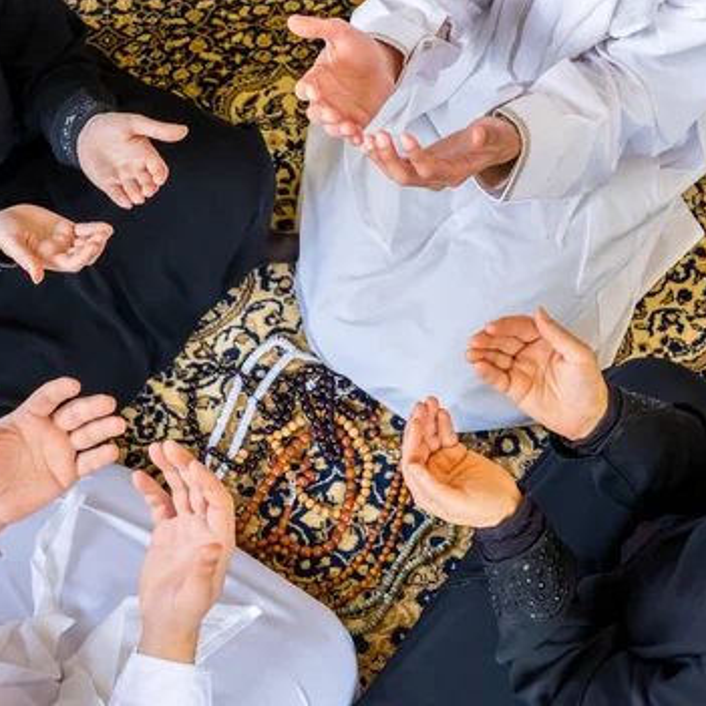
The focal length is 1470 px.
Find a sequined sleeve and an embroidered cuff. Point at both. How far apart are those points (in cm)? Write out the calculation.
Sequined sleeve: at (525, 566), depth ≈ 144.7 cm
Embroidered cuff: at (608, 423), depth ≈ 152.6 cm
Gap across the image ≈ 16.7 cm
Depth gap = 152.6 - 144.7 = 7.9 cm
Straight-line distance = sqrt(gap across the image^2 + depth gap^2) = sqrt(16.7^2 + 7.9^2) = 18.5 cm
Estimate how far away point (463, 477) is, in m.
1.49
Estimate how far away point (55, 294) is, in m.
1.78
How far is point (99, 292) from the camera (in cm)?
179.1
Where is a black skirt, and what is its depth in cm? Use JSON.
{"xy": [13, 316], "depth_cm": 176.5}
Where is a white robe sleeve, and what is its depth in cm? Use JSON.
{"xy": [658, 75], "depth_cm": 159.4}
